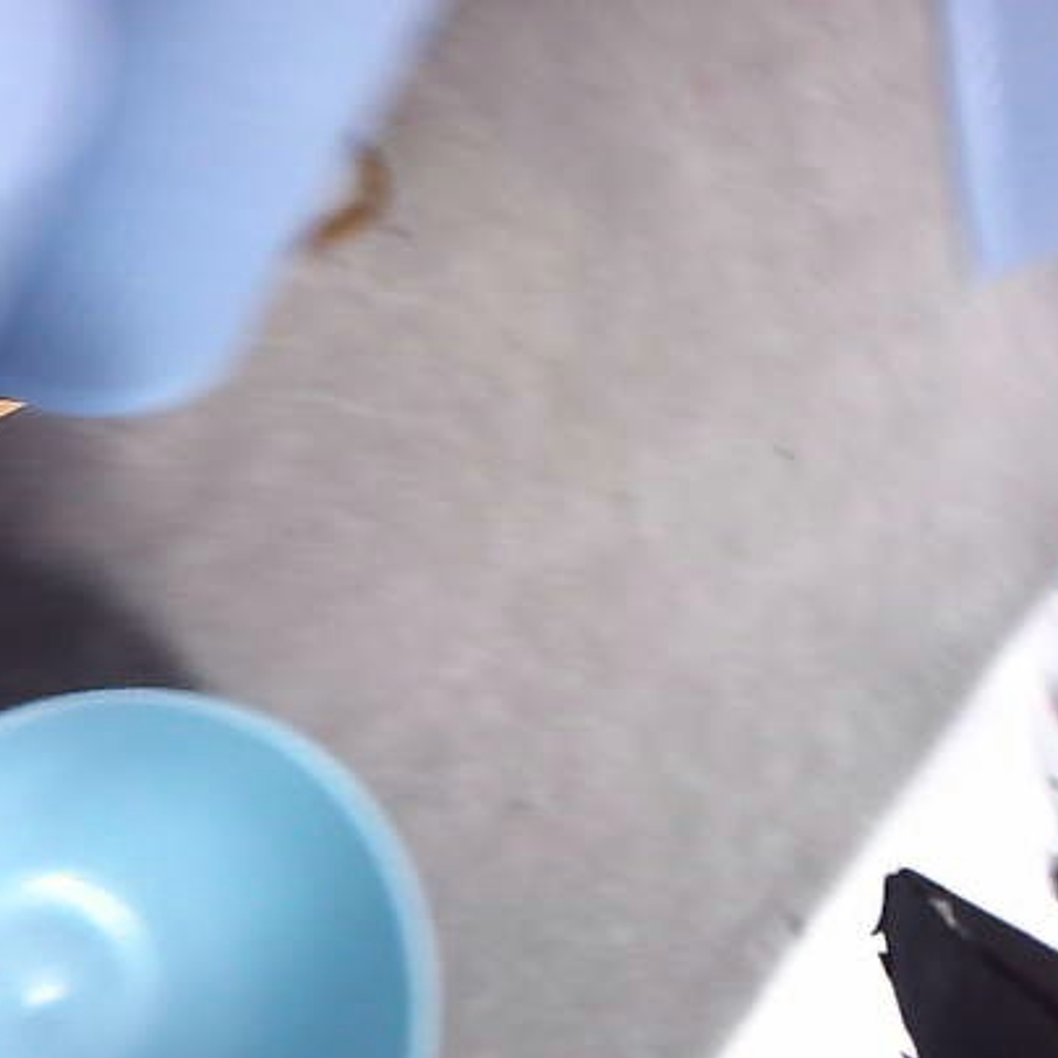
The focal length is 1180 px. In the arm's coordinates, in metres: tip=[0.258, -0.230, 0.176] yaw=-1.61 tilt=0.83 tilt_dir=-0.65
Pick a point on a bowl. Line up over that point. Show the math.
Bowl: pixel (171, 1004)
Going straight down, the gripper lands at: (60, 953)
Gap right in the picture ≈ 0.023 m
Gap up in the picture ≈ -0.010 m
Picture right, in the arm's axes = (cos(yaw), sin(yaw)) = (cos(-1.61), sin(-1.61)) = (-0.039, -0.999)
Picture up, in the arm's axes = (-sin(yaw), cos(yaw)) = (0.999, -0.039)
Move = gap right × picture right + gap up × picture up = 0.023 × (-0.039, -0.999) + (-0.010) × (0.999, -0.039) = (-0.011, -0.023) m
Target = tip + move = (0.258, -0.230) + (-0.011, -0.023) = (0.247, -0.253) m
Length of the move = √((-0.011)² + (-0.023)²) = 0.025 m
Lined up to begin with (within 0.02 m)? 0.025 ≥ 0.02, so no
